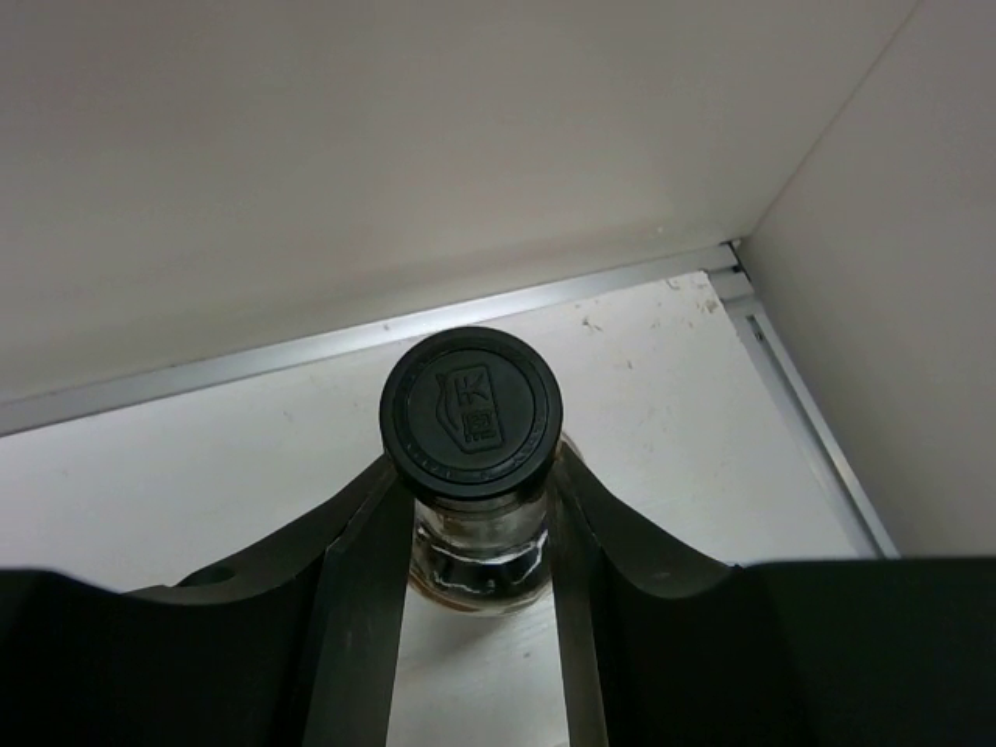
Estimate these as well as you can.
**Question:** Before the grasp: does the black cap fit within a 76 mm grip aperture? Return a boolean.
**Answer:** true

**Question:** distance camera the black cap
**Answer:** 115 mm

